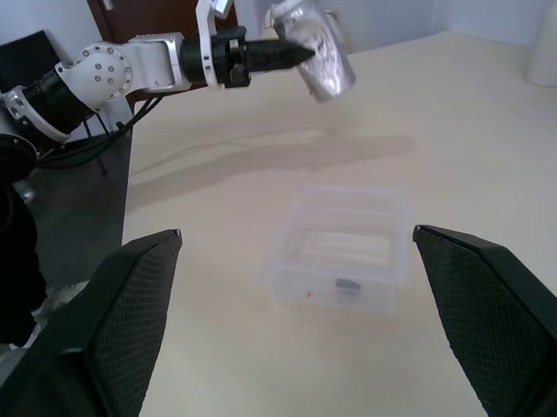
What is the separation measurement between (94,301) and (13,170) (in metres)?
0.36

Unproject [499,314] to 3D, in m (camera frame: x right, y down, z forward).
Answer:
(0.045, 0.020, 0.066)

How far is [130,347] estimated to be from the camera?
0.217 feet

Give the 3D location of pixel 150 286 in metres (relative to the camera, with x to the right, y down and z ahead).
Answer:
(-0.027, 0.017, 0.078)

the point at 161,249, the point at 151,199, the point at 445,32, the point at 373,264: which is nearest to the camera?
the point at 161,249

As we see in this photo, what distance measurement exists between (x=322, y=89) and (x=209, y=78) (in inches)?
4.93

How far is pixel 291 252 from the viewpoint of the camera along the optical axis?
313 mm

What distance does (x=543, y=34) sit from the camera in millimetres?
502

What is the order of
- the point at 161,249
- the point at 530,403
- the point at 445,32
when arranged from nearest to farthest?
the point at 530,403
the point at 161,249
the point at 445,32

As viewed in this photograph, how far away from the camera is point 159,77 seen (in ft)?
1.22

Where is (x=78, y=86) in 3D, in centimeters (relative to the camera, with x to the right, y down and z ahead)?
(-19.5, -12.5, 34.4)

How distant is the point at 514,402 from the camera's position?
2.44 inches

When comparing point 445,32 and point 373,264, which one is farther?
point 445,32

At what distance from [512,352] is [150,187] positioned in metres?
0.45

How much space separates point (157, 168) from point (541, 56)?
594 mm

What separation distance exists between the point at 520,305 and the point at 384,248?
245 mm

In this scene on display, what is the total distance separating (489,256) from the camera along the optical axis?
72 millimetres

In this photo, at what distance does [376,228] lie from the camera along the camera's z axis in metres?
0.32

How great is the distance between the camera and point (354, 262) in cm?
28.9

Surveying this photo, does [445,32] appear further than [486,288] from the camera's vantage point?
Yes

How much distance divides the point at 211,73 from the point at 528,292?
35.9cm

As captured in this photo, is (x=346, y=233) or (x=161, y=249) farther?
(x=346, y=233)

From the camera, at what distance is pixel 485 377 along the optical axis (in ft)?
0.23
